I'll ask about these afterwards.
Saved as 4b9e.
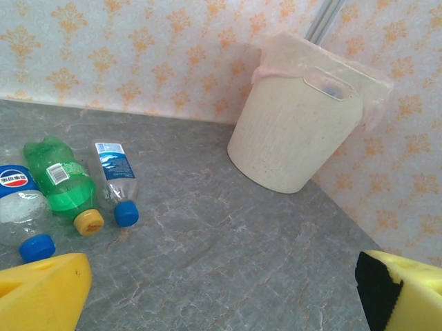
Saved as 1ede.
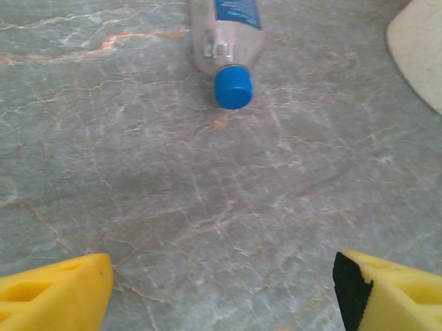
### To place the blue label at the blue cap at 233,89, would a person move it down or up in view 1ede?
Down

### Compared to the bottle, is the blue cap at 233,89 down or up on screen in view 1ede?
Down

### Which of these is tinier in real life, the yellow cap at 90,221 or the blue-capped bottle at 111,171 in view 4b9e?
The yellow cap

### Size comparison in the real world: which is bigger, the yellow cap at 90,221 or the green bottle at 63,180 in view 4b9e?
The green bottle

